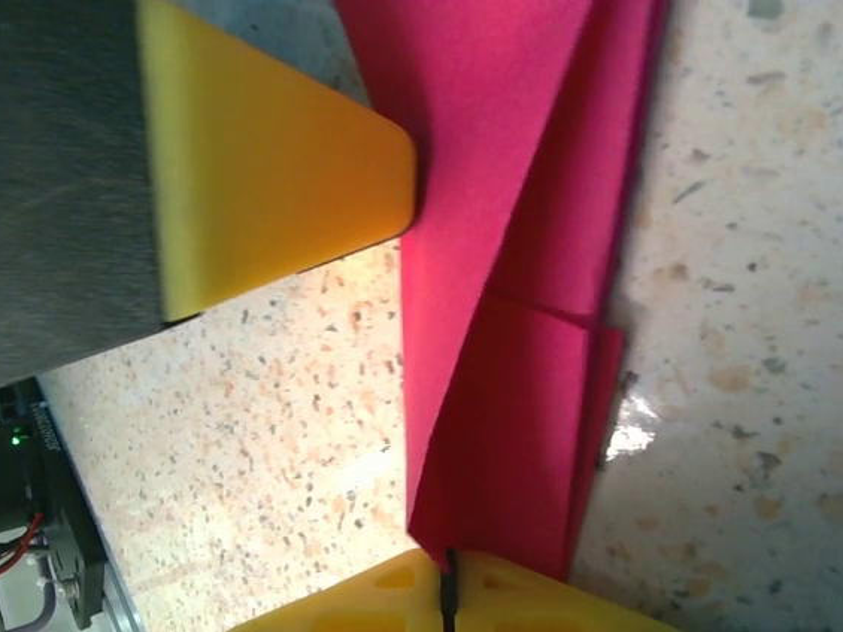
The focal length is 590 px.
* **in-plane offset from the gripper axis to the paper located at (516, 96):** Right 0.008 m; up 0.070 m.
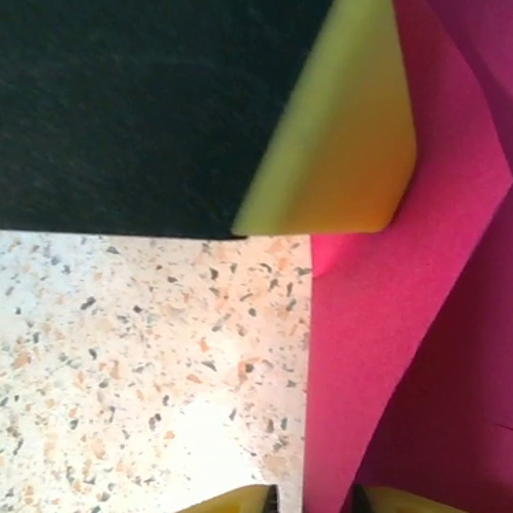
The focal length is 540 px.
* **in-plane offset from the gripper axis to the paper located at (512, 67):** Right 0.037 m; up 0.069 m.
